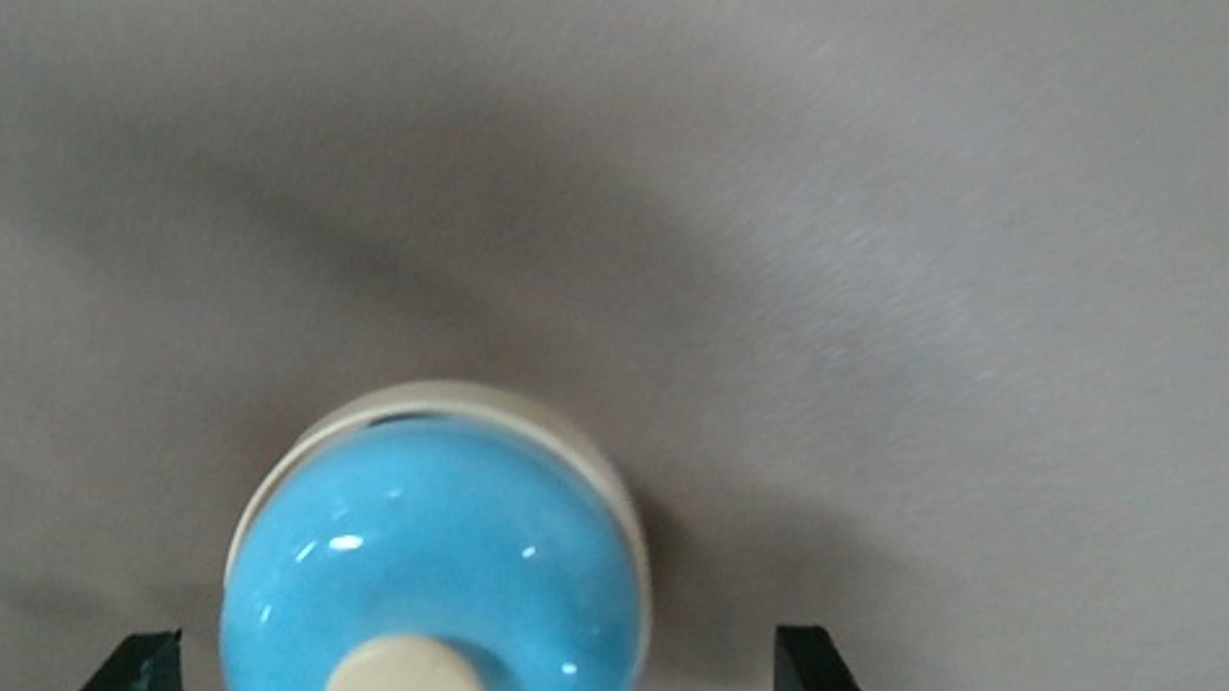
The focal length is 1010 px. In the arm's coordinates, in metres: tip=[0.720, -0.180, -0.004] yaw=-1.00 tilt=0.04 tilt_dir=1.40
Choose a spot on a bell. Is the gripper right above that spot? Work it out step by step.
Bell: at (435, 616)
Where the gripper would land: (477, 647)
Gap right in the picture ~ -0.002 m
Gap up in the picture ~ 0.021 m
Picture right, in the arm's axes = (cos(yaw), sin(yaw)) = (cos(-1.00), sin(-1.00)) = (0.540, -0.841)
Picture up, in the arm's axes = (-sin(yaw), cos(yaw)) = (0.841, 0.540)
Move = gap right * picture right + gap up * picture up = -0.002 * (0.540, -0.841) + 0.021 * (0.841, 0.540) = (0.017, 0.013) m
Target = tip + move = (0.720, -0.180) + (0.017, 0.013) = (0.737, -0.167) m
Distance to move = sqrt(0.017**2 + 0.013**2) = 0.021 m
Lined up (within 0.02 m)? 0.021 >= 0.02, so no
